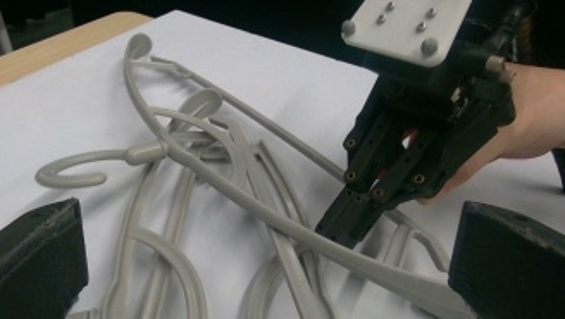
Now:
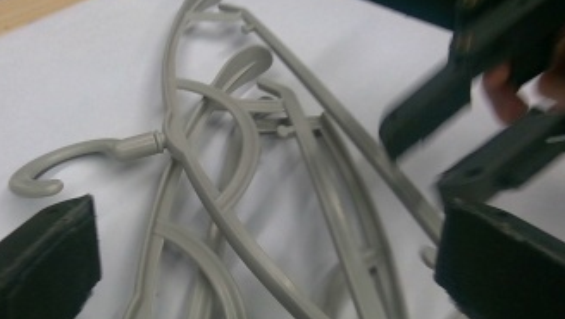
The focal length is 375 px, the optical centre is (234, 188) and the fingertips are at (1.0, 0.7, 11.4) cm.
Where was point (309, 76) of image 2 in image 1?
[253, 111]
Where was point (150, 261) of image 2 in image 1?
[125, 255]
